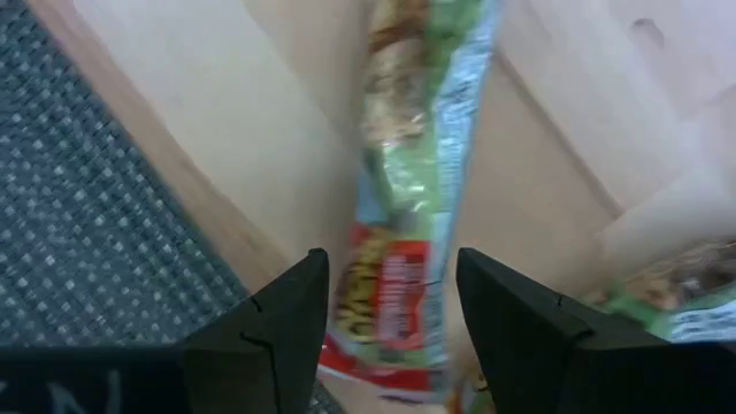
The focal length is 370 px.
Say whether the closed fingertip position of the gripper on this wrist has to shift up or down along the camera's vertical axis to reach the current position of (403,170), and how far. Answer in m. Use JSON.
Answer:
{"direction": "up", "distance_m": 0.028}

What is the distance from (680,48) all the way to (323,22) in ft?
0.354

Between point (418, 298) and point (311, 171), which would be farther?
point (311, 171)

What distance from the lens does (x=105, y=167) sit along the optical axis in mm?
122

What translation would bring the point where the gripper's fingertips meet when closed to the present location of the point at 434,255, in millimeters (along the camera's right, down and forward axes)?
(7, -5, -12)

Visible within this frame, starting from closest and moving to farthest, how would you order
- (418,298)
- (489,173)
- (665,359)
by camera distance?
(665,359) < (418,298) < (489,173)

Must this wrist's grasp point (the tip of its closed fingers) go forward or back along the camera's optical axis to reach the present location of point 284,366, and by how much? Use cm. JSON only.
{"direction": "back", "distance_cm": 4.6}

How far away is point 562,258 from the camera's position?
0.394 feet

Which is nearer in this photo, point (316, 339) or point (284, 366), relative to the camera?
point (284, 366)

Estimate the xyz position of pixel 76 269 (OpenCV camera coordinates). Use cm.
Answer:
(-9.9, 2.2, 12.7)

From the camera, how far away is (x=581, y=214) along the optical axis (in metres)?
0.118

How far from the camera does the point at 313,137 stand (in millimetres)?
119

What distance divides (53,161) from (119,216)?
1.10 inches

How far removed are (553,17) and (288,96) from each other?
0.084 meters

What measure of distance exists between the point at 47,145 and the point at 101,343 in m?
0.069

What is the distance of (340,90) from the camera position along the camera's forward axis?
117mm

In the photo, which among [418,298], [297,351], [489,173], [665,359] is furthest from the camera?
[489,173]

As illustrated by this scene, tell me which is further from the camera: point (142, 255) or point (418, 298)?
point (142, 255)

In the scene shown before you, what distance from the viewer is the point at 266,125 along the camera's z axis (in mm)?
119

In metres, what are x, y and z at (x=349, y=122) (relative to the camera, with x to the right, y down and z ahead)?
(-0.005, -0.026, 0.118)

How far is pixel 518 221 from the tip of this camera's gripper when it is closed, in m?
0.041

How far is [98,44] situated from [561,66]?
0.145 meters

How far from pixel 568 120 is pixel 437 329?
0.075 meters

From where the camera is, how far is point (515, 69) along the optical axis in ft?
0.375

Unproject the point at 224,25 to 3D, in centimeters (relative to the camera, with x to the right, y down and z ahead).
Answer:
(-4.4, -5.6, 11.6)

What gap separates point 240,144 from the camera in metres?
0.120

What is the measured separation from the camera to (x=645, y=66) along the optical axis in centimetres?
11.3
